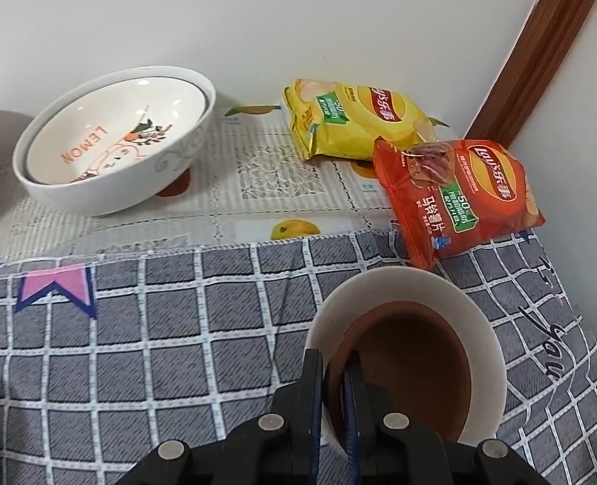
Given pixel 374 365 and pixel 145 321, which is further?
pixel 145 321

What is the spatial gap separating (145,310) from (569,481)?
0.375 m

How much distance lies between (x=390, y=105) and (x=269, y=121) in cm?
14.0

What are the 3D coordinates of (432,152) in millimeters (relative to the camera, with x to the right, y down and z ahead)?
(113, -80, 253)

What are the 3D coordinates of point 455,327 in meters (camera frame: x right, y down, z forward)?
(0.098, 0.052, 0.180)

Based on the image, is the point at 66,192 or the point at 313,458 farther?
the point at 66,192

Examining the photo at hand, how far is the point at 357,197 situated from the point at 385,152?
5.3 cm

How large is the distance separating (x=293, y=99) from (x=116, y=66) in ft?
0.690

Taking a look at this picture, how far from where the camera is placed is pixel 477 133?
0.481 m

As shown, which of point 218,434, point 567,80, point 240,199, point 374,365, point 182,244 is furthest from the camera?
point 567,80

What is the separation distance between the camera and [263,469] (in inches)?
2.42

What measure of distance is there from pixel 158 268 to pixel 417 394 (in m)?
0.186

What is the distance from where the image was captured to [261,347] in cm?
19.8

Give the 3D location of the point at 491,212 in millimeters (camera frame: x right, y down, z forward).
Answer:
(170, -30, 250)

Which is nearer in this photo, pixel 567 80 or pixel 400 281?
pixel 400 281

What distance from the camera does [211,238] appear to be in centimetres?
23.6

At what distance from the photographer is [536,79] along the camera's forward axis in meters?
0.352

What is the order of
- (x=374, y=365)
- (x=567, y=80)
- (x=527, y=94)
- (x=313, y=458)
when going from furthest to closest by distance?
(x=527, y=94), (x=567, y=80), (x=374, y=365), (x=313, y=458)

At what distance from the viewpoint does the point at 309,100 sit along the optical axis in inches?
11.95

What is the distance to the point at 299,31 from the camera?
1.039 ft

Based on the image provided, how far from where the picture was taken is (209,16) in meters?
0.277

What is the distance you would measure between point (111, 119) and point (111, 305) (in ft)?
0.714

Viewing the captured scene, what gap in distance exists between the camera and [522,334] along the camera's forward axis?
8.94 inches
